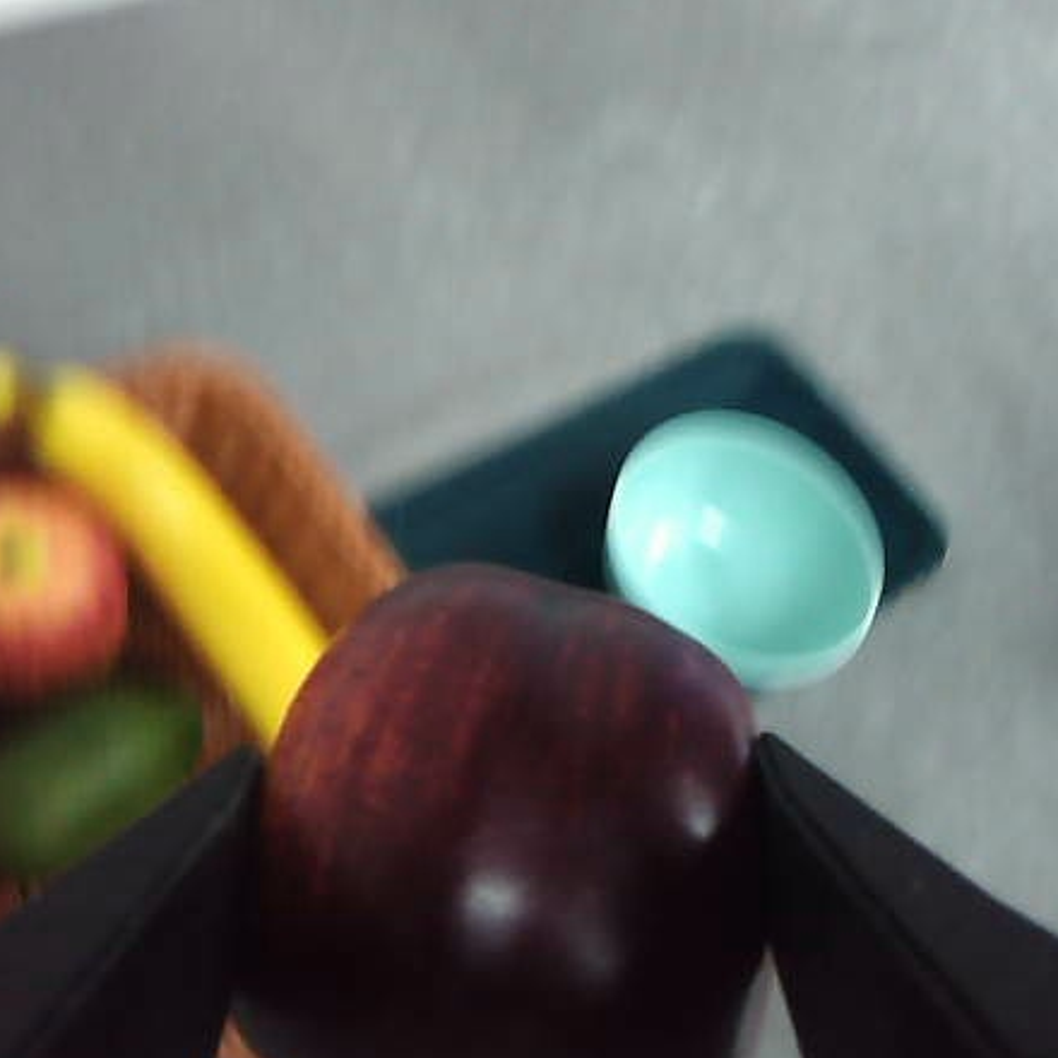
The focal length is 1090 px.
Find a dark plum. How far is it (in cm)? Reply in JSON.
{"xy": [503, 835], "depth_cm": 9.4}
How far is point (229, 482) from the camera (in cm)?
43.7
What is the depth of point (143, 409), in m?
0.41
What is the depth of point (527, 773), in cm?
9.7
